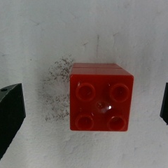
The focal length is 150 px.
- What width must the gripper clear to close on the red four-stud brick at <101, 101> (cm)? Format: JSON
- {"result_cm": 3.0}
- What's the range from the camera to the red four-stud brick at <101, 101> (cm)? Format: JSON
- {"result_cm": 7.6}
